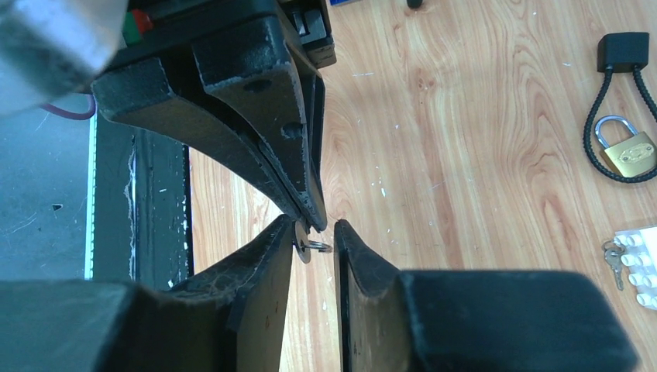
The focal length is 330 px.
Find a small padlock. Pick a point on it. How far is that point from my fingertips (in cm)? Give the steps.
Where the fingertips would meet: pixel (311, 224), depth ≈ 14.9 cm
Small padlock: pixel (631, 156), depth ≈ 28.7 cm
Forward = object depth - fingertip depth = 28.7 - 14.9 = 13.8 cm
Right of the fingertips ≈ 27.2 cm
Down from the fingertips ≈ -4.2 cm
Distance = √(forward² + right² + down²) = √(13.8² + 27.2² + (-4.2)²) = 30.8 cm
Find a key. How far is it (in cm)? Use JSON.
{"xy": [614, 251], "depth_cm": 28.3}
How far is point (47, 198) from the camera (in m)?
0.407
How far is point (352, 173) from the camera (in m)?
0.343
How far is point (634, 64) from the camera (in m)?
0.299
